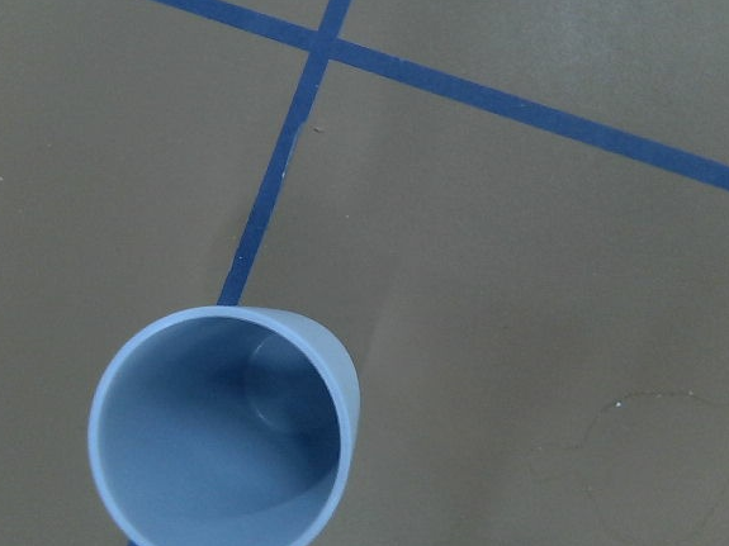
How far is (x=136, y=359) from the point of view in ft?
0.589

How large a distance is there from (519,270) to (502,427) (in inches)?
2.81

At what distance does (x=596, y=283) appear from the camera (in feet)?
0.855

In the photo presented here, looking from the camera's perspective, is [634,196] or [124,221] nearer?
[634,196]

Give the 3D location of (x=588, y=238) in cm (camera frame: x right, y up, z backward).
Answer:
(9.9, 1.5, -26.1)

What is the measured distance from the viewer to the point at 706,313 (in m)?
0.256

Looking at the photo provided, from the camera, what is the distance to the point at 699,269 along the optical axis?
0.256 meters

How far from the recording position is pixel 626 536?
0.260 meters

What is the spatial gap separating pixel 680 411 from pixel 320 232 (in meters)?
0.177

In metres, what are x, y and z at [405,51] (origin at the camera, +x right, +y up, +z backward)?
(0.019, 0.102, -0.269)

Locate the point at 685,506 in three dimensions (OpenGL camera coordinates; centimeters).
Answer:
(14.0, -10.2, -25.7)

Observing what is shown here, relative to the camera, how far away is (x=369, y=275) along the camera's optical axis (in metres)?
0.271

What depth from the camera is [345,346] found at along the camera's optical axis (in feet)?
0.895

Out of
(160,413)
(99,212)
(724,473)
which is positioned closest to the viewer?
(160,413)

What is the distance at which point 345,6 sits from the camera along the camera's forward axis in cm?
27.2

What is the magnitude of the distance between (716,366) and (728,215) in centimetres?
6.5

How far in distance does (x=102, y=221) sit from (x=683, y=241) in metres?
0.270

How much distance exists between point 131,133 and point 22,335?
116 millimetres

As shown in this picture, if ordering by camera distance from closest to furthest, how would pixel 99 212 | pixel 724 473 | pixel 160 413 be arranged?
1. pixel 160 413
2. pixel 724 473
3. pixel 99 212

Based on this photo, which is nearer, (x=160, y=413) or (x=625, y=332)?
(x=160, y=413)

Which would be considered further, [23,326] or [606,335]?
[23,326]

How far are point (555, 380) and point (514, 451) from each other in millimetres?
37

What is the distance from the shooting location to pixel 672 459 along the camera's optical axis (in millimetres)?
258
